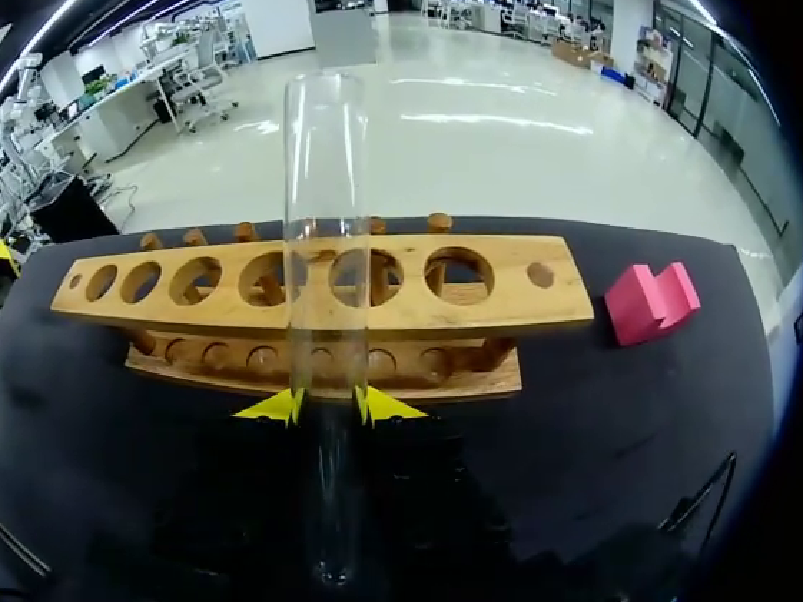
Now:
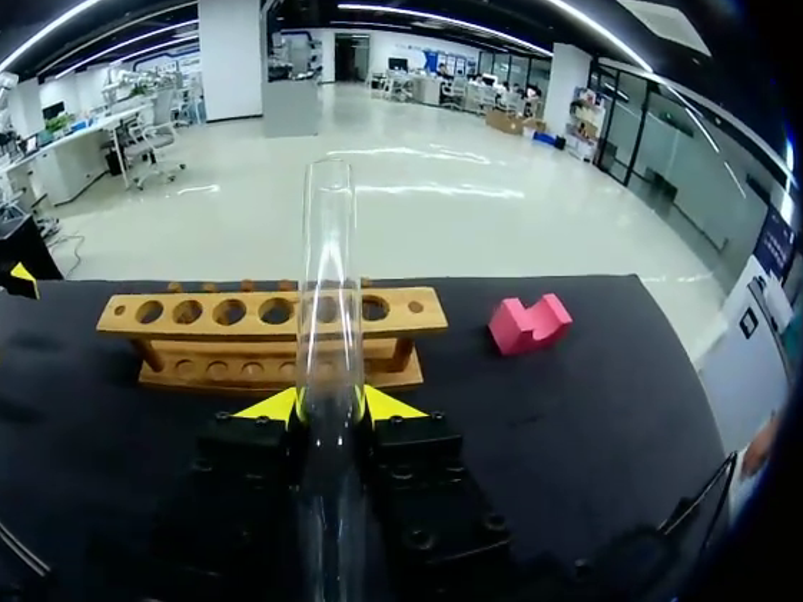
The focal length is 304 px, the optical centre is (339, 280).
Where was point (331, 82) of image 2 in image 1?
[384, 12]
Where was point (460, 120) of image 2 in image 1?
[524, 50]
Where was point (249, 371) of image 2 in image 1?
[260, 358]
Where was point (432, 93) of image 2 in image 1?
[493, 21]
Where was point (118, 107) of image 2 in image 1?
[159, 59]
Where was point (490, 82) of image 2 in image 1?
[551, 12]
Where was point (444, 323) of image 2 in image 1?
[588, 313]
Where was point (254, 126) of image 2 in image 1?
[307, 59]
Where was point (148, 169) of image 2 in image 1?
[199, 111]
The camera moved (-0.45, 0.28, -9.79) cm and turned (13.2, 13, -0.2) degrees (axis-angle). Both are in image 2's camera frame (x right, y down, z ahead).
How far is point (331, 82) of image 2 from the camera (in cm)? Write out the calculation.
Same point in image 1: (384, 12)
Lens distortion: too large to triangulate
Depth by eye ≈ 543.9 cm
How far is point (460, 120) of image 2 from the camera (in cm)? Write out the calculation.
Same point in image 1: (524, 50)
Lens distortion: too large to triangulate
Depth by eye ≈ 466.2 cm
